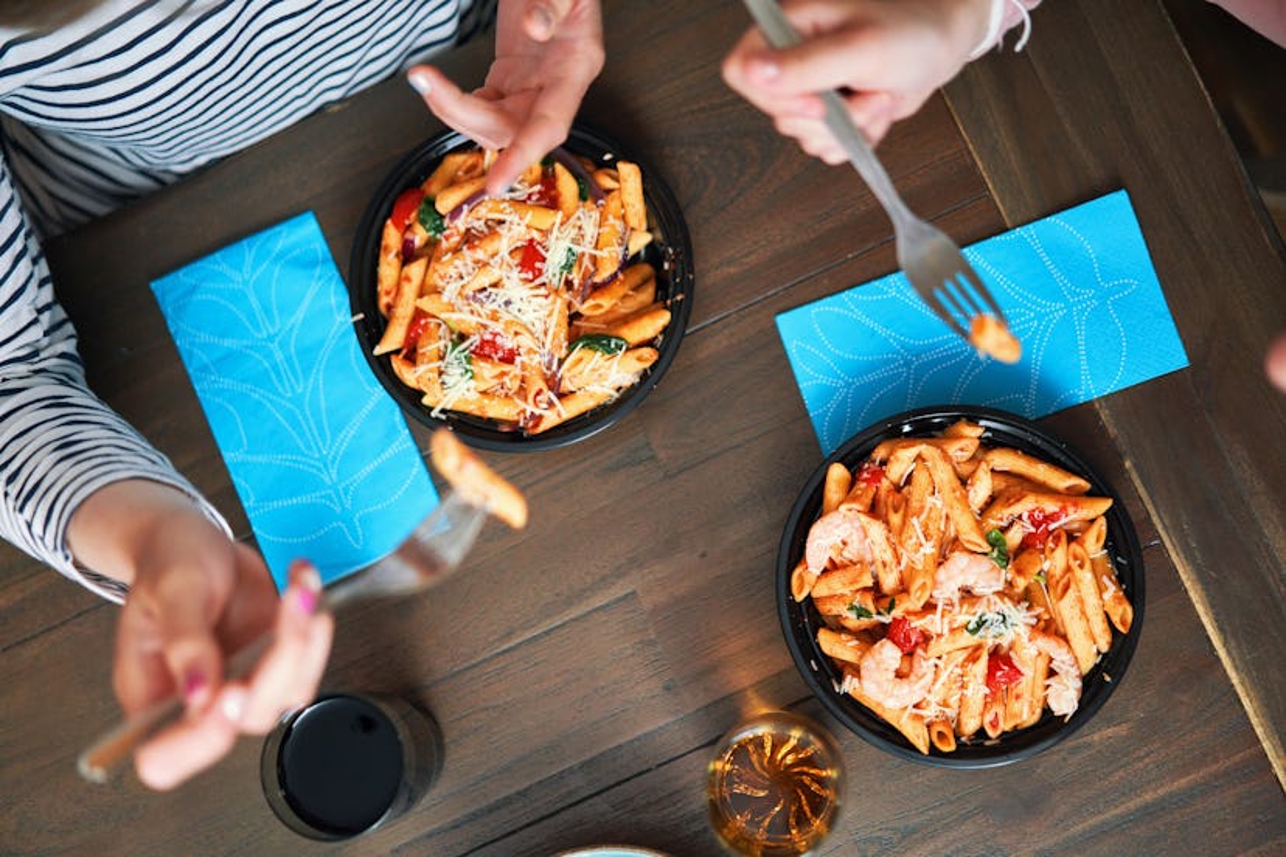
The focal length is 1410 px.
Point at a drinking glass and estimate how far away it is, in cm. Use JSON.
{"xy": [348, 764], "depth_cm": 71.1}
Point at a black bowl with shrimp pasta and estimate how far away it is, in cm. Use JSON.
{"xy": [960, 586], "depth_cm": 69.5}
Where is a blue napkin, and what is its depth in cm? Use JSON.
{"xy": [1041, 303], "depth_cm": 74.2}
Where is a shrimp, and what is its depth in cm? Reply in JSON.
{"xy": [1061, 674], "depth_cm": 68.8}
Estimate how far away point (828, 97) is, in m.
0.56
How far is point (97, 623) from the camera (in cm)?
76.3
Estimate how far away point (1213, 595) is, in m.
0.72
